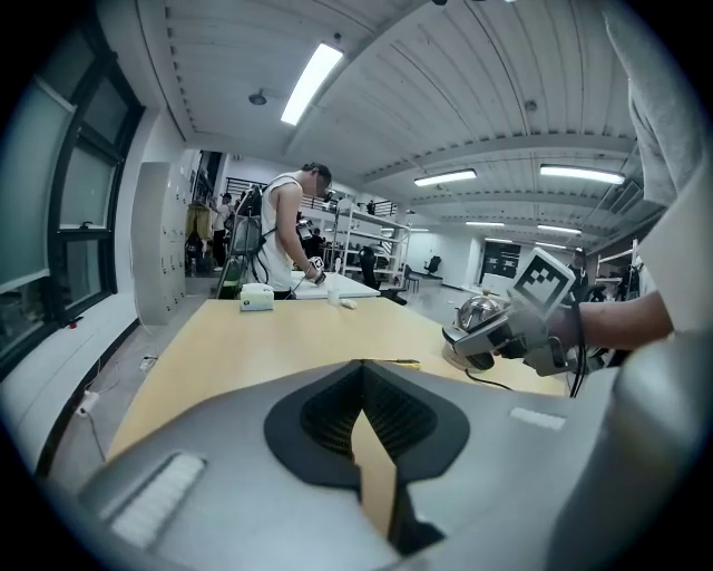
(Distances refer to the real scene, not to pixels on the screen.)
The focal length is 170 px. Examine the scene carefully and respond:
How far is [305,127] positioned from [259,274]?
2277 millimetres

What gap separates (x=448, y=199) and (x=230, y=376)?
5.07 metres

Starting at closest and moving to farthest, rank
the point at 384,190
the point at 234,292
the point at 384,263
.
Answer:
the point at 234,292, the point at 384,190, the point at 384,263

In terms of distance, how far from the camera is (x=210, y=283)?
248.6 cm

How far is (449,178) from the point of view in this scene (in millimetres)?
2433

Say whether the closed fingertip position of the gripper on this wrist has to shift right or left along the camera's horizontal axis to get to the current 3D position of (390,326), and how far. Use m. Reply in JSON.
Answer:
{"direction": "right", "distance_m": 0.120}

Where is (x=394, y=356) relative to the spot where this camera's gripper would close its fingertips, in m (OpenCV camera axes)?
(0.097, 0.170, 0.355)

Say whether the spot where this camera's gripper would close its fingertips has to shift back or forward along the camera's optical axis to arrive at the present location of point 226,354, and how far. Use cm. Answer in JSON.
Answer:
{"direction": "forward", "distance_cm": 22.8}

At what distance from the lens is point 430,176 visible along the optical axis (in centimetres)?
259.8

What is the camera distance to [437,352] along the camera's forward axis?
49.9 centimetres

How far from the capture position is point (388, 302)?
100.7 cm

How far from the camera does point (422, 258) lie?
5.29 meters

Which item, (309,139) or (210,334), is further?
(309,139)

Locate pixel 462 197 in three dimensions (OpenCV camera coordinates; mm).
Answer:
(2605, -2091, 3594)

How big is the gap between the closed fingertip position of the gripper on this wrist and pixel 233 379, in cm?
35.0

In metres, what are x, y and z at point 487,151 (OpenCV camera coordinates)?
(1.784, -1.812, 1.644)

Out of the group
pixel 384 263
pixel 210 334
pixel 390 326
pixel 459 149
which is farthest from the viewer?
pixel 384 263

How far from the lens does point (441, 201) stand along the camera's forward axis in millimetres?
4045

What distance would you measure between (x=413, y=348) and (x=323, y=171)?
114.2 cm

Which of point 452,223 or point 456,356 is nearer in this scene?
point 456,356

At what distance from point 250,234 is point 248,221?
0.237 feet

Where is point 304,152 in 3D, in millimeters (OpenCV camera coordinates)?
(-1076, -2531, 2744)

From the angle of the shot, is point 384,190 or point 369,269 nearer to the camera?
point 369,269

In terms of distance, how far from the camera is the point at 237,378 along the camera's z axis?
278 millimetres

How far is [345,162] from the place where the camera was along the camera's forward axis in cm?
309.6

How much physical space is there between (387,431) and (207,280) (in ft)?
12.37

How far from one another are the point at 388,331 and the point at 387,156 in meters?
3.33
